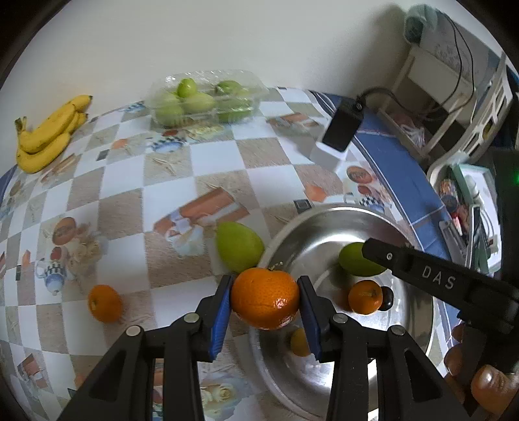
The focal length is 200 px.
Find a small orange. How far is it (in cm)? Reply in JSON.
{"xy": [263, 296], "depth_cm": 9.6}
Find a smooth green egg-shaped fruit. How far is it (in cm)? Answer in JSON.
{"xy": [240, 247], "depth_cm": 16.3}
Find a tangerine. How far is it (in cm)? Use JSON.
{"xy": [365, 296], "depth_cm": 16.3}
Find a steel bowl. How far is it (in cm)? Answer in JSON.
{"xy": [307, 247], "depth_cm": 20.4}
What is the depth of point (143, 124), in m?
0.261
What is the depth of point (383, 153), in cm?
33.6
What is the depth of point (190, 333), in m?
0.068
